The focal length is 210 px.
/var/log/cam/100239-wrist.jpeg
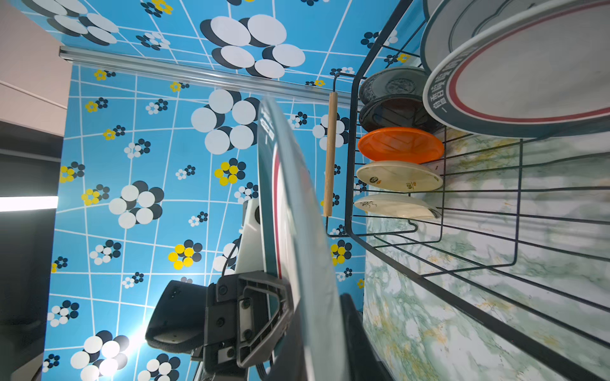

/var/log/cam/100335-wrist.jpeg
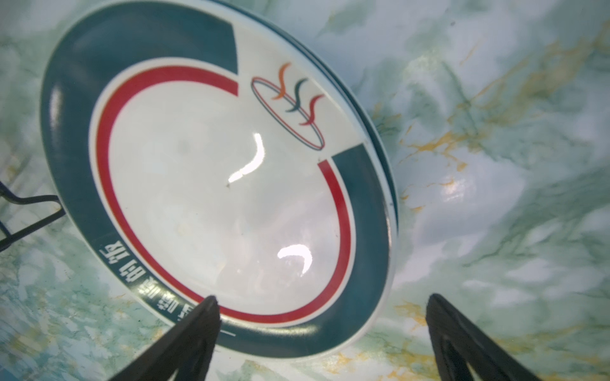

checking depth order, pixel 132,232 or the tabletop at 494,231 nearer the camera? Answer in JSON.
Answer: {"value": "tabletop at 494,231"}
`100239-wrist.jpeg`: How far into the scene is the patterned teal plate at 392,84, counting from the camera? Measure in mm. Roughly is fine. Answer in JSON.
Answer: {"value_mm": 379}
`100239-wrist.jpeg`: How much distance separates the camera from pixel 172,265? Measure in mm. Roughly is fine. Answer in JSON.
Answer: {"value_mm": 677}
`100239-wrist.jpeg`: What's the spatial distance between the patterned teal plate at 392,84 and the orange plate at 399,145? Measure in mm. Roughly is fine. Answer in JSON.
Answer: {"value_mm": 102}
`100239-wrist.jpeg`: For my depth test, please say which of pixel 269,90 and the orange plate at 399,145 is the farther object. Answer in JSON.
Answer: {"value": "pixel 269,90"}
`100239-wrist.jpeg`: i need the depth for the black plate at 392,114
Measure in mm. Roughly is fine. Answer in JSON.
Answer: {"value_mm": 392}
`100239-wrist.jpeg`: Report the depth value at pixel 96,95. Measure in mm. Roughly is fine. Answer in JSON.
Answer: {"value_mm": 647}
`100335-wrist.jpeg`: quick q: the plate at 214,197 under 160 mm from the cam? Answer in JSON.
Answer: {"value": true}
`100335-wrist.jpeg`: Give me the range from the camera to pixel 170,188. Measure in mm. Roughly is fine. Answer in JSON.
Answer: {"value_mm": 116}
